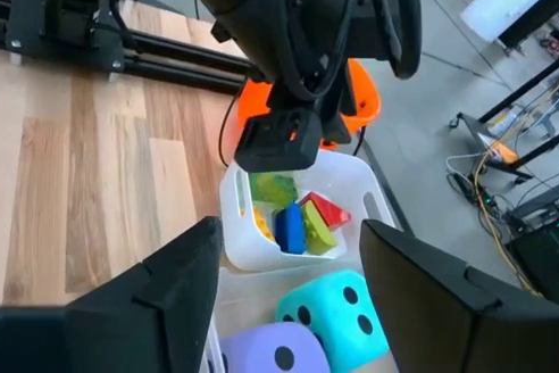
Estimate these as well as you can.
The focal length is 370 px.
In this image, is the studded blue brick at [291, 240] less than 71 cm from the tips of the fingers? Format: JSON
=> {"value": true}
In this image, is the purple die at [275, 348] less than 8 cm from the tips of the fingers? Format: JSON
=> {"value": false}
